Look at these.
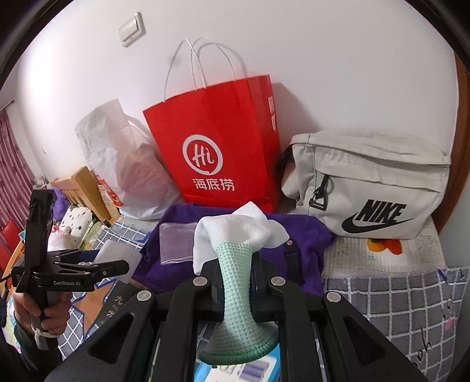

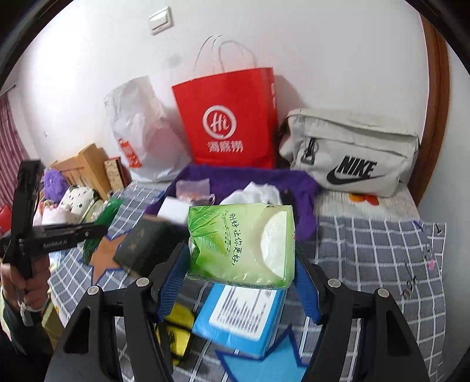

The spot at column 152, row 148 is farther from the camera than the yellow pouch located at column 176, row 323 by 226 millimeters.
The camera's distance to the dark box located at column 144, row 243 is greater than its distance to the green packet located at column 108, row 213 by 47 millimeters.
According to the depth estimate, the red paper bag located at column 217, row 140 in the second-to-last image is 289 millimeters from the camera.
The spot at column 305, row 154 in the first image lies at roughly 269 millimeters from the camera.
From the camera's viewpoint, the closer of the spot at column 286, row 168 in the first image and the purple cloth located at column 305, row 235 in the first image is the purple cloth located at column 305, row 235 in the first image.
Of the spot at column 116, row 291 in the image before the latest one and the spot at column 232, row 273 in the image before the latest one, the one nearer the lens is the spot at column 232, row 273 in the image before the latest one.
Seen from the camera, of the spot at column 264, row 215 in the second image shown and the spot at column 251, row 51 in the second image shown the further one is the spot at column 251, row 51 in the second image shown.
